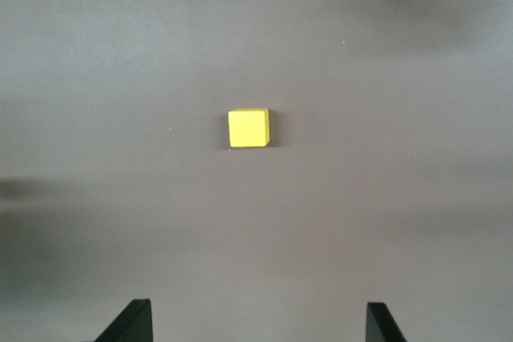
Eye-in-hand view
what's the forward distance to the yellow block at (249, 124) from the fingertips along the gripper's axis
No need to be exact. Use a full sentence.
The along-axis distance from the fingertips to the yellow block at (249, 124) works out to 35 cm.
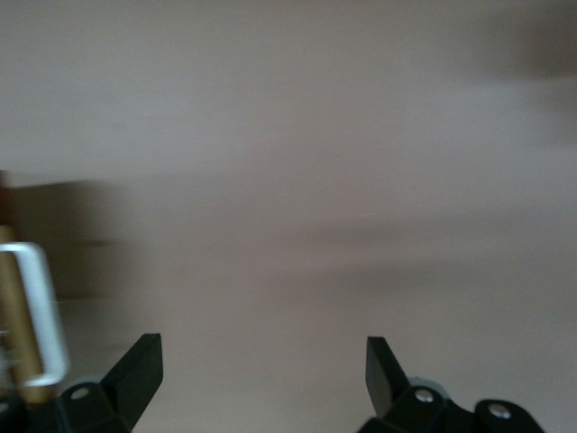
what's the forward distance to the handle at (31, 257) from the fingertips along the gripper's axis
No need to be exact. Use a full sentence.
The along-axis distance from the fingertips to the handle at (31, 257) works out to 22 cm.
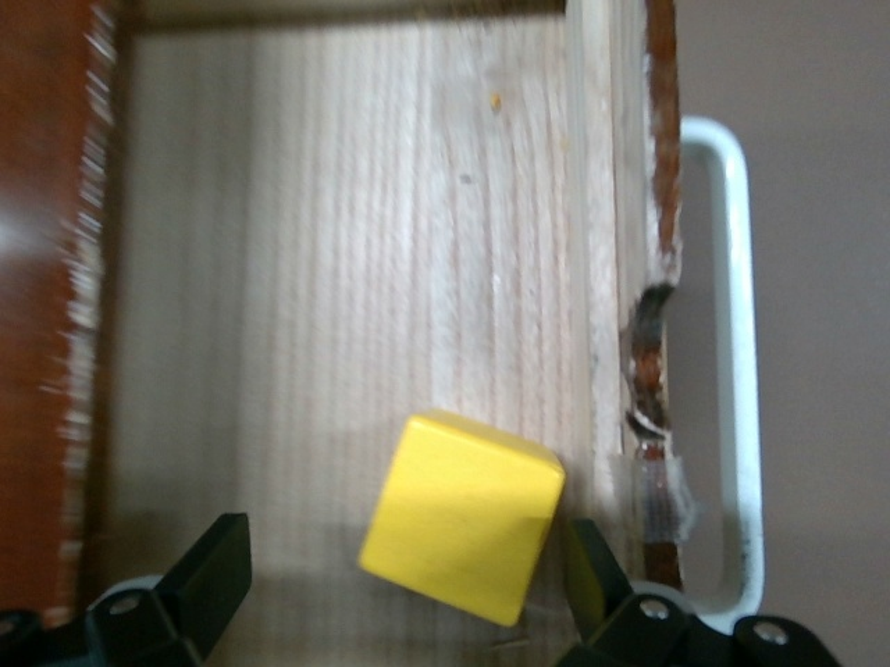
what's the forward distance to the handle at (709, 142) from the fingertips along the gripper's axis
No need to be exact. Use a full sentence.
The along-axis distance from the fingertips to the handle at (709, 142) works out to 3 cm.
